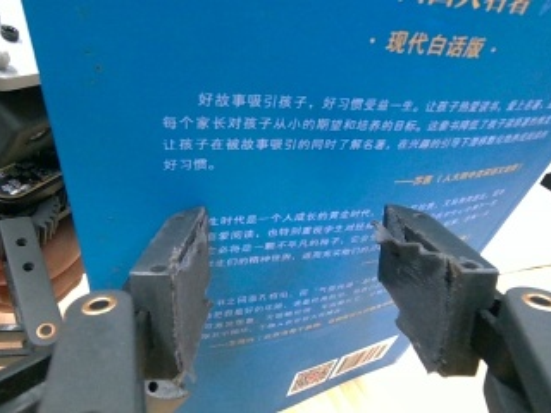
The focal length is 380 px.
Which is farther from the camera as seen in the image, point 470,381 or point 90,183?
point 470,381

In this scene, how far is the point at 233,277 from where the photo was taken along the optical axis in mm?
130

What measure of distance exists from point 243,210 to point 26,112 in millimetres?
70

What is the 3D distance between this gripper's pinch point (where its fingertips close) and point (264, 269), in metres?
0.027

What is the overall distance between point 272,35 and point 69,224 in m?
0.134

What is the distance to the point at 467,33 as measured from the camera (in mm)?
99

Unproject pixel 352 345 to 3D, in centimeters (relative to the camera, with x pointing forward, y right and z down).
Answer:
(20.0, 4.0, 7.4)

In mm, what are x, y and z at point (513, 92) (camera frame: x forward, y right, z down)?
(119, 74, -36)

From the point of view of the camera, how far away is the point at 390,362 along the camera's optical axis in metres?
0.241

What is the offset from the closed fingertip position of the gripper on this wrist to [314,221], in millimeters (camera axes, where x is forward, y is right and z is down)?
(13, 8, -2)

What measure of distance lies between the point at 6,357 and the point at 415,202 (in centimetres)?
13.2

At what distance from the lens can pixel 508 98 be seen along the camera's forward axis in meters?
0.120

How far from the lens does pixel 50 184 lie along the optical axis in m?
0.135

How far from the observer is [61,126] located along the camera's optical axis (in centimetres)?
8.1

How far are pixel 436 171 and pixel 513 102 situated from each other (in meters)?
0.031

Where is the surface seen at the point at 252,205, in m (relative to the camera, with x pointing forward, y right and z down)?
(0.113, -0.007, 0.000)

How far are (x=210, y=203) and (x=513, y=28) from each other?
0.096m

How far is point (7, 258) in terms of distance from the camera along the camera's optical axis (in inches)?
4.59

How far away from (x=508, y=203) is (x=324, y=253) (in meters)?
0.088

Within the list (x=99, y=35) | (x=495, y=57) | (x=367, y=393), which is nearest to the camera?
(x=99, y=35)

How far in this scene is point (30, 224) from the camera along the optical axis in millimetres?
126

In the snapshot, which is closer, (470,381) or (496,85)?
(496,85)

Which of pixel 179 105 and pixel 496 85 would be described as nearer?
pixel 179 105

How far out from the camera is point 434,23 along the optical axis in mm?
94

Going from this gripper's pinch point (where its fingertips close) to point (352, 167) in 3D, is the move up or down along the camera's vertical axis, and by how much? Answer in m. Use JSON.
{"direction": "up", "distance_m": 0.018}

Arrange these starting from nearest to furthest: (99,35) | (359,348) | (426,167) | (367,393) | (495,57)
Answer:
(99,35), (495,57), (426,167), (359,348), (367,393)

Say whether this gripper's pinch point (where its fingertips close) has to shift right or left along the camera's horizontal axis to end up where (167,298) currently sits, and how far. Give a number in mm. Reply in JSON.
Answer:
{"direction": "left", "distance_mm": 24}
